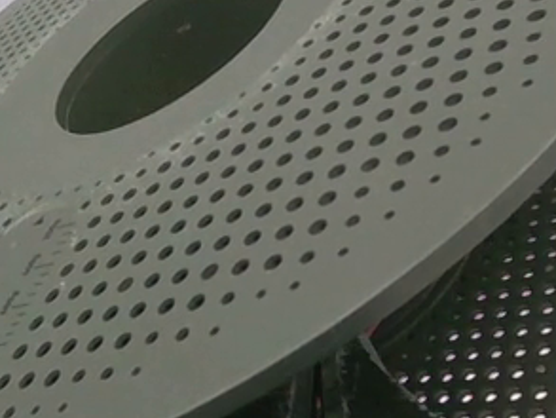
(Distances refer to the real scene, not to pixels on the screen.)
measured distance the spot at pixel column 310, row 415 to the spot at pixel column 25, row 375: 3.9 centimetres
camera range to the spot at pixel column 310, row 415: 9.4 centimetres
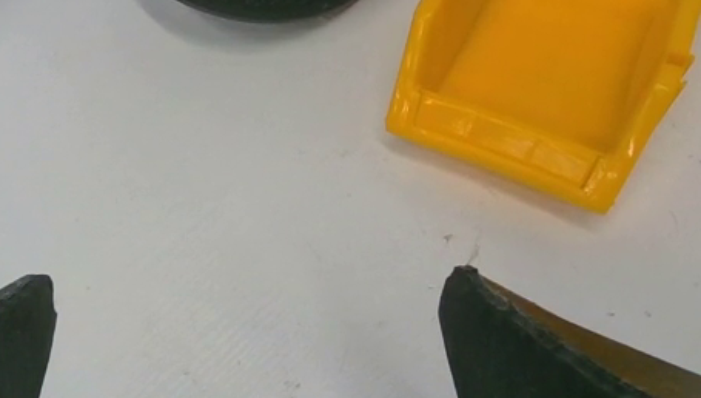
measured distance the spot at pixel column 3, row 367 to the spot at pixel column 245, row 178: 28.8 centimetres
camera range to the spot at pixel column 661, row 156: 38.7 centimetres
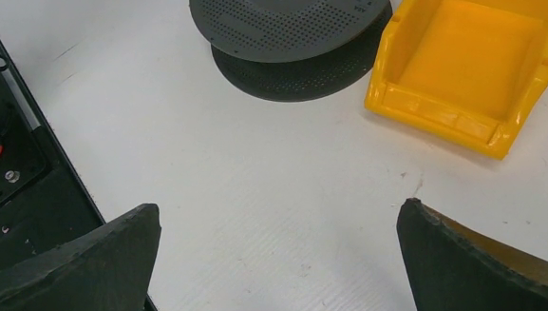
measured distance the spot at pixel column 260, row 211 to the spot at pixel column 90, row 204: 17.6 centimetres
camera range to the spot at pixel column 8, row 165: 43.9 centimetres
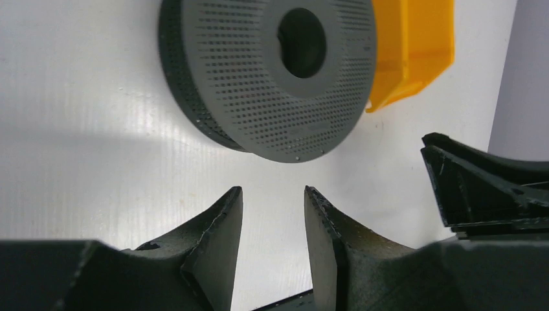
measured distance the spot at pixel column 368, row 43 to the spot at pixel column 324, row 246: 25.3 centimetres
camera range to the spot at pixel column 432, row 78: 38.4 centimetres
